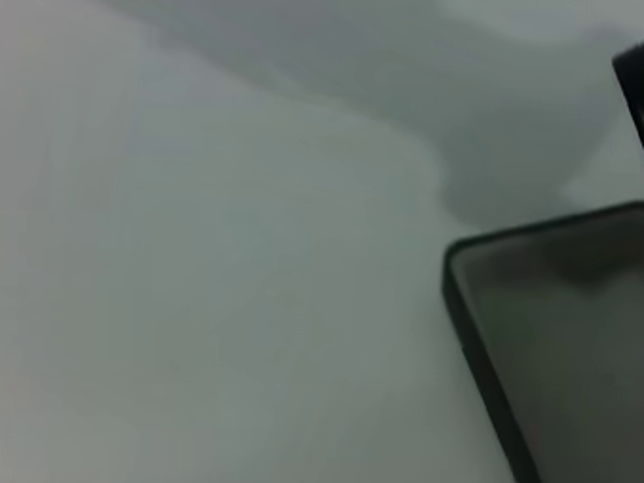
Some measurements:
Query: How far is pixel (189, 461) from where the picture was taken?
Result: The depth is 0.279 meters.
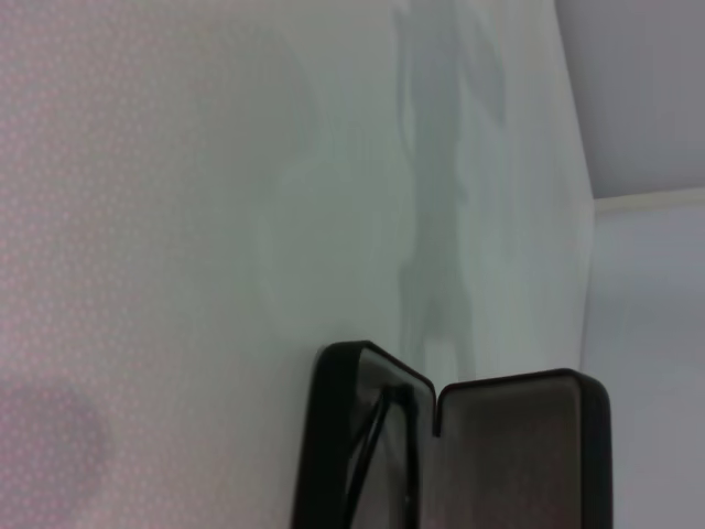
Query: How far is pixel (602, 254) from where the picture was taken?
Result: The depth is 0.638 meters.
